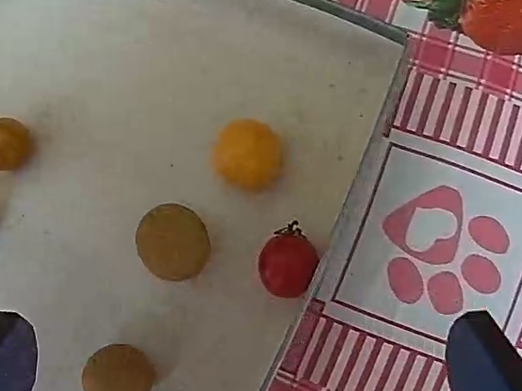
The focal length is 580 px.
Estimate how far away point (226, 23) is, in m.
0.229
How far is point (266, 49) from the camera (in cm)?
22.4
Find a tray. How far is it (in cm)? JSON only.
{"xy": [124, 55], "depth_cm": 23.9}
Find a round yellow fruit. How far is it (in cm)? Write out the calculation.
Pixel: (245, 156)
Edge pixels: (212, 154), (282, 154)
Size in the image = 282 − 212 = 70 px
Physical size ≈ 2.4 cm
Depth = focal length × physical size ÷ size in the image = 580 × 2.4 ÷ 70 = 19.9 cm
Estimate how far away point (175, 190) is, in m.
0.220
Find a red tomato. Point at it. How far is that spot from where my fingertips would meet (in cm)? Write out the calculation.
Where the fingertips would meet: at (244, 324), depth ≈ 12.9 cm
Red tomato: at (287, 259), depth ≈ 19.1 cm
Ahead = object depth − fingertip depth = 19.1 − 12.9 = 6.2 cm
Right of the fingertips ≈ 1.5 cm
Down from the fingertips ≈ -0.5 cm
Total distance = √(ahead² + right² + down²) = √(6.2² + 1.5² + (-0.5)²) = 6.4 cm
